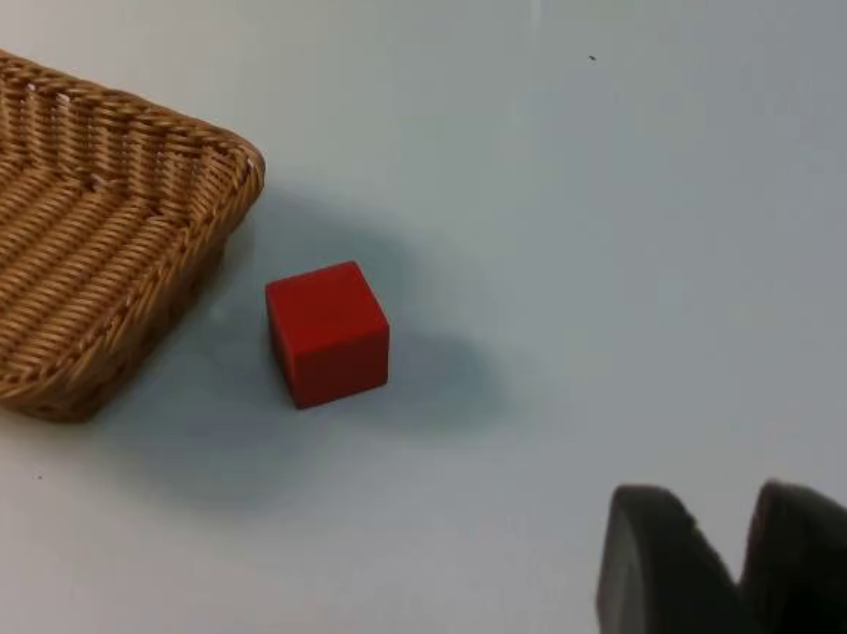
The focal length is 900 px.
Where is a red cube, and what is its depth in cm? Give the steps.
Position in the image: (326, 317)
Edge pixels: (311, 273), (349, 394)
Span in the image = sqrt((349 - 311)**2 + (394 - 273)**2) = 127 px
Physical span ~ 6.5 cm
Depth = focal length * physical span / span in the image = 900 * 6.5 / 127 = 46.1 cm
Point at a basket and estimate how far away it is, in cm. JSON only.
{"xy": [71, 207], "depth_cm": 54.8}
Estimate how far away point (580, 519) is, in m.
0.42
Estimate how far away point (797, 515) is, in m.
0.11
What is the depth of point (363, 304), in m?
0.44
